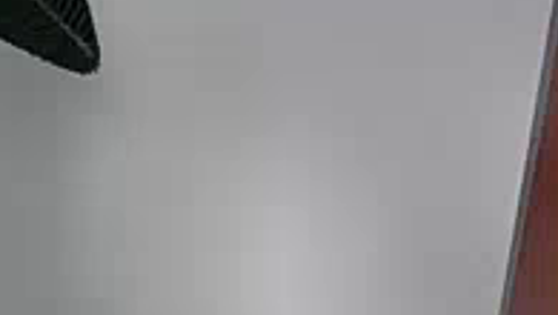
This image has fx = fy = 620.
The z-distance from the camera to the point at column 487, row 293 is 47.4 cm.
Measured from the camera, the closer of the point at column 510, row 173 and the point at column 273, row 110 is the point at column 273, row 110.
The real-world distance between the point at column 379, row 276 and the point at column 273, row 110 is approximately 14.5 cm.
The range from the camera to the point at column 476, row 84 is 38.4 cm.
The range from the camera to the point at column 453, row 176 is 39.8 cm.
The point at column 470, row 190 is at a depth of 41.6 cm.
In camera coordinates, the point at column 379, row 276 has a depth of 38.0 cm.
Straight-line distance, the point at column 476, row 84 to the point at column 470, row 190: 7.6 cm.
